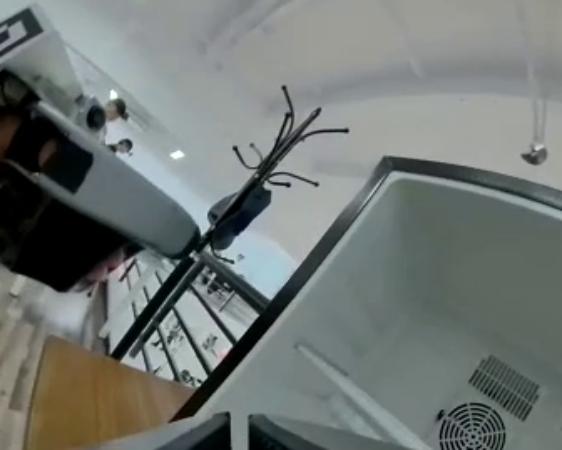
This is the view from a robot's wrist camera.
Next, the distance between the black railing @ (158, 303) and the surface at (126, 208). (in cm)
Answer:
They're about 77.3 centimeters apart.
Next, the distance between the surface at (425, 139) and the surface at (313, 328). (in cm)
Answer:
They're about 407.2 centimeters apart.
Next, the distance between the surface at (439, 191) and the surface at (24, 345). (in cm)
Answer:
They're about 176.4 centimeters apart.
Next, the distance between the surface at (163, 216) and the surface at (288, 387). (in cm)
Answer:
They're about 20.7 centimeters apart.
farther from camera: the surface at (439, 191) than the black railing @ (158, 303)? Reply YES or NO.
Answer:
NO.
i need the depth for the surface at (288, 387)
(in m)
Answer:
The camera is 0.218 meters from the surface at (288, 387).
